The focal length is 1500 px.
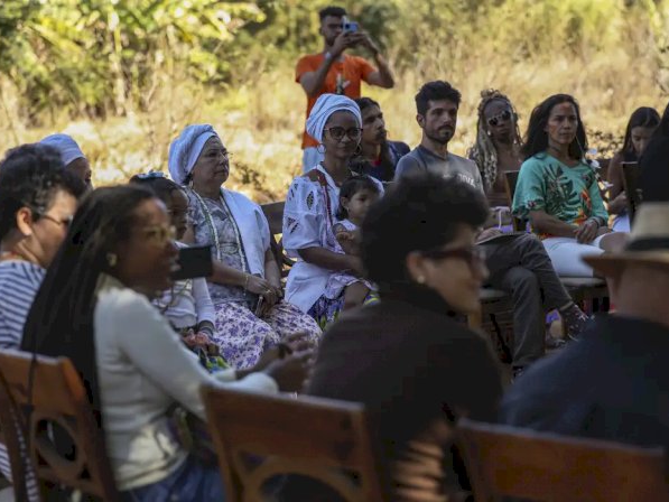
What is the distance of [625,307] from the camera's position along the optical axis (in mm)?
2866

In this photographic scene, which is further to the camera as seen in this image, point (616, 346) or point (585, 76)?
point (585, 76)

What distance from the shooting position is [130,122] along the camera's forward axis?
1725 cm

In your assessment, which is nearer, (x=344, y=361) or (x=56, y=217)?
(x=344, y=361)

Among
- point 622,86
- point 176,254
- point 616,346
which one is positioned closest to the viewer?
point 616,346

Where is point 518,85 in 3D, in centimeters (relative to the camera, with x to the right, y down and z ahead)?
(242, -218, 1975)

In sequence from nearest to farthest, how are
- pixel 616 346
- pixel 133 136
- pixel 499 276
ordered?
pixel 616 346 < pixel 499 276 < pixel 133 136

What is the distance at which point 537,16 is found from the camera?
74.9 feet

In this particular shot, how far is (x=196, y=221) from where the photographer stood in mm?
6394

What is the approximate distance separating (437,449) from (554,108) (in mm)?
4877

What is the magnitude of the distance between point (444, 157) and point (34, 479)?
4330 mm

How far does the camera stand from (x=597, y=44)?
22.8 metres

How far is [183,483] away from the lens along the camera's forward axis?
3.65 m

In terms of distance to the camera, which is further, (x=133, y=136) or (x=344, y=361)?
(x=133, y=136)

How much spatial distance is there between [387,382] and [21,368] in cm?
92

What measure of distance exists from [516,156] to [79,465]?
561 cm

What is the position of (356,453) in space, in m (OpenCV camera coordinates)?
(0.04, 0.37, 2.74)

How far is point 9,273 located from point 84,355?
54cm

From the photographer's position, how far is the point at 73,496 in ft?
12.1

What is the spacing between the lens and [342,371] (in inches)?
124

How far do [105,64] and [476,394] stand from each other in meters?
16.9

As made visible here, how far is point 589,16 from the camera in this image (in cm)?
2361

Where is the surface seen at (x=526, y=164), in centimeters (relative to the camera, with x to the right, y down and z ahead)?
(97, -44, 760)
